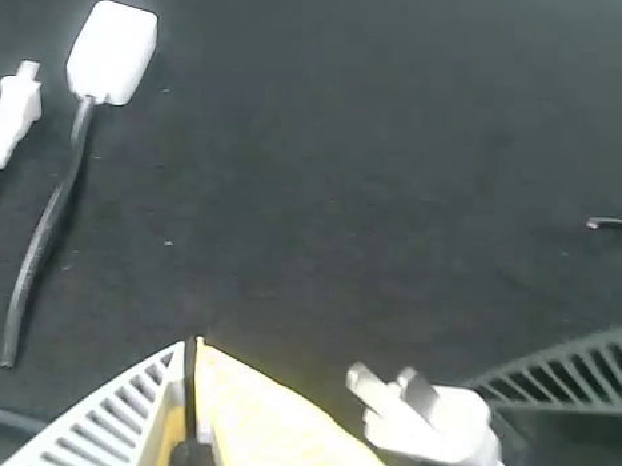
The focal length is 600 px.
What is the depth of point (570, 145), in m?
0.341
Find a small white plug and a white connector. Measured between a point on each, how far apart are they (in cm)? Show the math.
Small white plug: at (17, 111), depth ≈ 26.8 cm
White connector: at (115, 43), depth ≈ 29.7 cm
Gap in the image plane ≈ 5.5 cm
Depth gap = 29.7 − 26.8 = 2.9 cm
Straight-line distance = √(gap in the image plane² + depth gap²) = √(5.5² + 2.9²) = 6.2 cm
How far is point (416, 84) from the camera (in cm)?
34.7
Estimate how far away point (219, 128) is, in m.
0.302
